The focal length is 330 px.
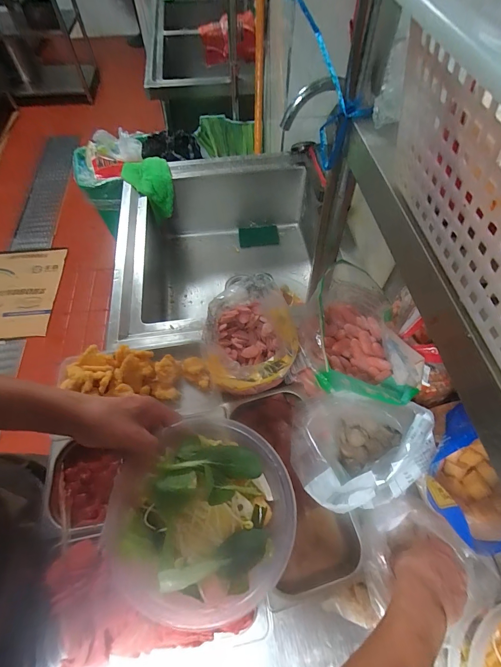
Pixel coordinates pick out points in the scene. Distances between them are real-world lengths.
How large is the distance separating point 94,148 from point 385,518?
1665 millimetres

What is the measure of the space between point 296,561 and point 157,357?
1.492ft

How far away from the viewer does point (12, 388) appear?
1.281 ft

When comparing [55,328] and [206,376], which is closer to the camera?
[206,376]

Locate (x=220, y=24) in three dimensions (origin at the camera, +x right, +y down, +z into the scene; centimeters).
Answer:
(-15.3, -155.0, 166.0)

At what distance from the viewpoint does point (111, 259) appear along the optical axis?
173.1cm

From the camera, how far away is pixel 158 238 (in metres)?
1.19

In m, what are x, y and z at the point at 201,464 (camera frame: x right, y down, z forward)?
(-0.064, 0.172, 0.434)

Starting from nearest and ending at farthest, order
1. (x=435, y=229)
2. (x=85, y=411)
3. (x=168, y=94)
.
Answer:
1. (x=435, y=229)
2. (x=85, y=411)
3. (x=168, y=94)

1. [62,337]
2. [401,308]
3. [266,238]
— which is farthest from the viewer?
[62,337]

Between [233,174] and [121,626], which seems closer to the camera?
[121,626]

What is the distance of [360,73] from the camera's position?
0.33 m

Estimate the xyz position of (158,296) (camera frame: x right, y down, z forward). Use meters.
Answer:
(-0.318, -0.126, 1.143)

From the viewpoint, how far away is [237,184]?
44.82 inches

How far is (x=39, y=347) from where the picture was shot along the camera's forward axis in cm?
167.9

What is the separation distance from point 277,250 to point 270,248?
0.03 metres

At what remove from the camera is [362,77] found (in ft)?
1.09

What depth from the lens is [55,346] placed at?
1.68 metres

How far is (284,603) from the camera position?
0.47m

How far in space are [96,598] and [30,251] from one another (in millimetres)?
1974

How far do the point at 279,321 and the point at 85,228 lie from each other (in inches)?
58.64

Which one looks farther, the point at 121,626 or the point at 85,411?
the point at 121,626

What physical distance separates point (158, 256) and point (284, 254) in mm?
482
